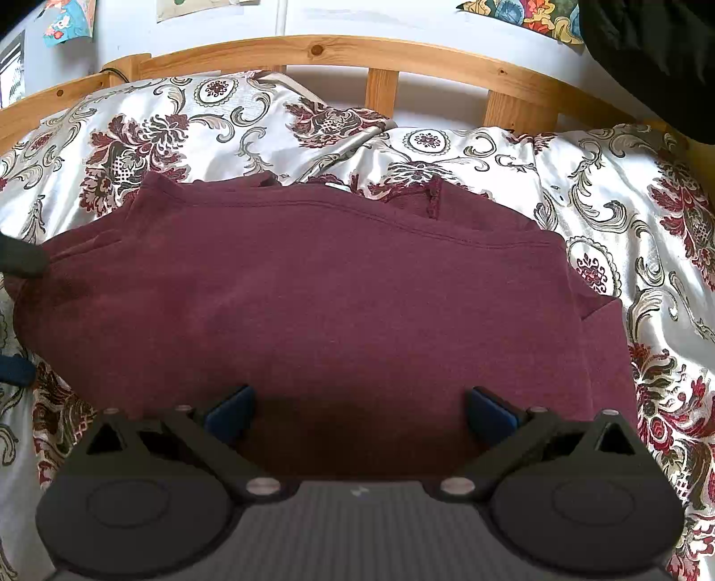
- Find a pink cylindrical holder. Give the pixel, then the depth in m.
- I'd need a view that shows the pink cylindrical holder, and this one doesn't.
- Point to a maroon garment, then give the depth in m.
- [322, 308], 0.168 m
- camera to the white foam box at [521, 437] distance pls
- This photo doesn't show any white foam box.
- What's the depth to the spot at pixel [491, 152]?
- It's 0.377 m away.
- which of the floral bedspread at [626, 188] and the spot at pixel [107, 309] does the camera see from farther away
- I think the floral bedspread at [626, 188].
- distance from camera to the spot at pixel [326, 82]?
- 0.447 m from the camera.
